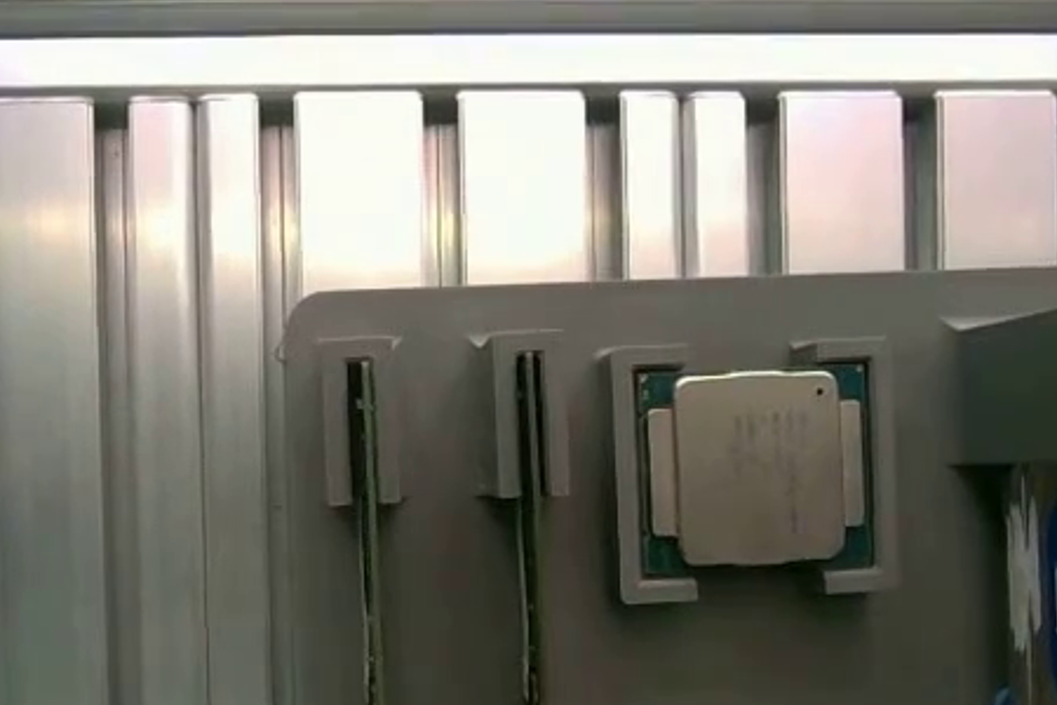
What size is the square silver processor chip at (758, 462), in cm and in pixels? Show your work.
Physical span ≈ 4.3 cm
Endpoints: (756, 372), (762, 564)
Span in the image = √((762 − 756)² + (564 − 372)²) = 192 px
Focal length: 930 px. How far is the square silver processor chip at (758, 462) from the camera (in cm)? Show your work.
Depth = focal length × physical span ÷ span in the image = 930 × 4.3 ÷ 192 = 20.8 cm
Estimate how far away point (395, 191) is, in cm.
22.5
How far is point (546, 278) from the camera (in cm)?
22.6
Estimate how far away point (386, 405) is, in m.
0.197
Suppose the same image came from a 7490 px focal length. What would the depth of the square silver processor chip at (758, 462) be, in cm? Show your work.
Depth = focal length × physical span ÷ span in the image = 7490 × 4.3 ÷ 192 = 167.7 cm
